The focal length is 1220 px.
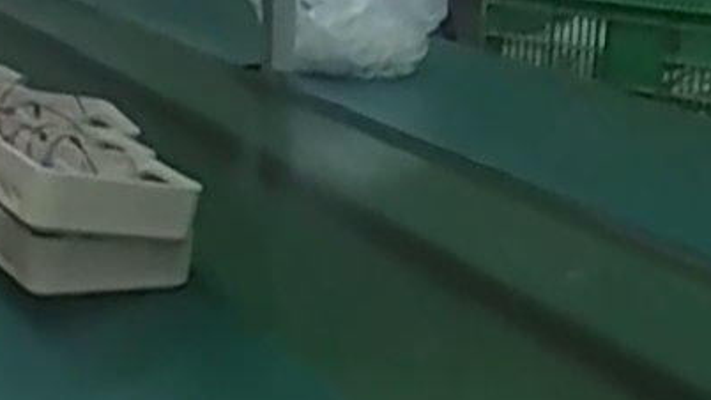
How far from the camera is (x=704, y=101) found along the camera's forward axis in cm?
215.7

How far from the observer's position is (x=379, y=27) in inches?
67.54

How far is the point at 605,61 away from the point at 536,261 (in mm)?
792

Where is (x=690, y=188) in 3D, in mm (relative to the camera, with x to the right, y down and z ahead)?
(607, -21, 2211)

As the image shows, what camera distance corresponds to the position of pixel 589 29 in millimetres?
2254

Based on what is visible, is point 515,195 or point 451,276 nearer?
point 451,276

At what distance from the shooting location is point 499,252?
1.606m

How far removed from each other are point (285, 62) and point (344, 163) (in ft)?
0.608

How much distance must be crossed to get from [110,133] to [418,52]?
0.802m

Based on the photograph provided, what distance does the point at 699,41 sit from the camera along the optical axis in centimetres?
214.2

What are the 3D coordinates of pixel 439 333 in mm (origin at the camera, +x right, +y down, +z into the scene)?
(98, 155, 1426)

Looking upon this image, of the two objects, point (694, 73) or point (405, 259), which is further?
point (694, 73)

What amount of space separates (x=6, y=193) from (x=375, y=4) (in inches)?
37.96

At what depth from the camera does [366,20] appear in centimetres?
170.9

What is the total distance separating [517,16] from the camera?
2303mm

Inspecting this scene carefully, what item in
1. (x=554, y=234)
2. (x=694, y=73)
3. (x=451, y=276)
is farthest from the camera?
(x=694, y=73)

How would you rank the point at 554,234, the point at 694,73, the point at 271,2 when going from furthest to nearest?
the point at 694,73, the point at 271,2, the point at 554,234

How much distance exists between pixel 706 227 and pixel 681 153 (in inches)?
5.54

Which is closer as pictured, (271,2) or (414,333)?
(414,333)

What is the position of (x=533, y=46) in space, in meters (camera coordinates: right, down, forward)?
(0.335, -0.288, 2.293)

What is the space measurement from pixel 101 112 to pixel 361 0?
2.346 ft

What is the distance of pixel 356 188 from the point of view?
5.570 ft

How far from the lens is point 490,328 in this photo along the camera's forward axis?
1.397 metres
